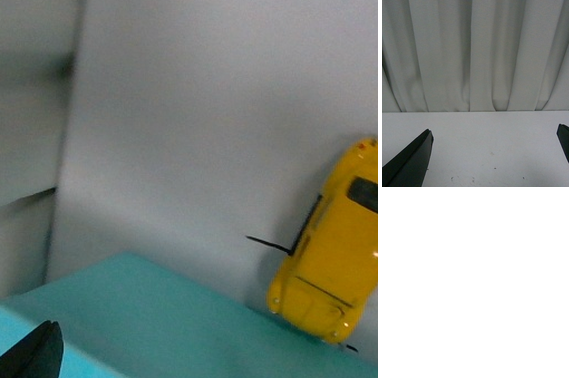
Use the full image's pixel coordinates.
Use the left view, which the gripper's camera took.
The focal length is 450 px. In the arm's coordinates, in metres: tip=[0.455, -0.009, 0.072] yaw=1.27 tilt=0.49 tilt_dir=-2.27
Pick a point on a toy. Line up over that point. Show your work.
Toy: at (350, 241)
Going straight down, the gripper lands at: (322, 208)
Offset right in the picture ≈ 0.014 m
Offset up in the picture ≈ -0.011 m
Picture right, in the arm's axes = (cos(yaw), sin(yaw)) = (cos(1.27), sin(1.27)) = (0.296, 0.955)
Picture up, in the arm's axes = (-sin(yaw), cos(yaw)) = (-0.955, 0.296)
Move = offset right × picture right + offset up × picture up = 0.014 × (0.296, 0.955) + (-0.011) × (-0.955, 0.296) = (0.015, 0.010) m
Goal = tip + move = (0.455, -0.009) + (0.015, 0.010) = (0.470, 0.001) m
Distance to move = √(0.015² + 0.010²) = 0.018 m
Lined up before the move (within 0.02 m)? 0.018 < 0.02, so yes
